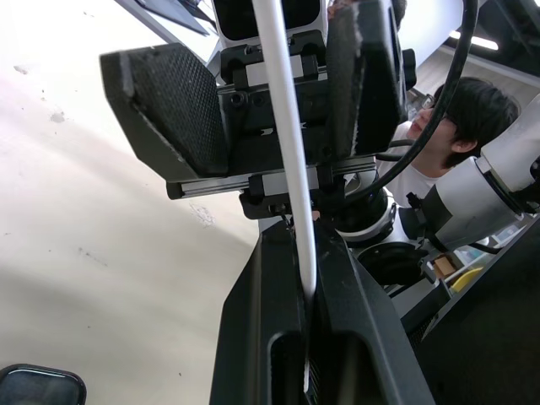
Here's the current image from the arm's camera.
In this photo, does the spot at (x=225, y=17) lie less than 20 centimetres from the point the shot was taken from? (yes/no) yes
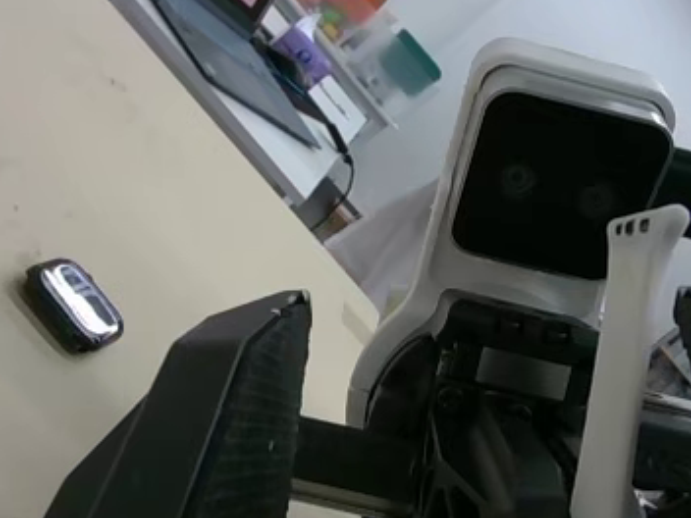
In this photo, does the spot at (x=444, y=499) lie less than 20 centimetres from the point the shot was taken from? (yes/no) yes
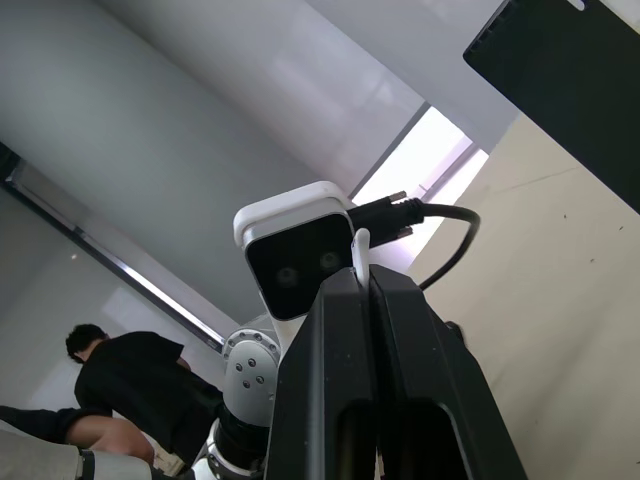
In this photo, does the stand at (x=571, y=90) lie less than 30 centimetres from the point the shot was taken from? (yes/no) yes
